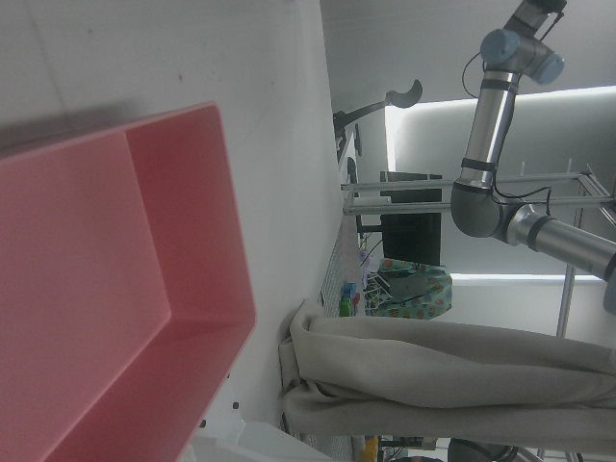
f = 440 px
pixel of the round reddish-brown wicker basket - round reddish-brown wicker basket not visible
the basket at <116, 290> distance from lens - 41.5 cm
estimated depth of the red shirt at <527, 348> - not in frame
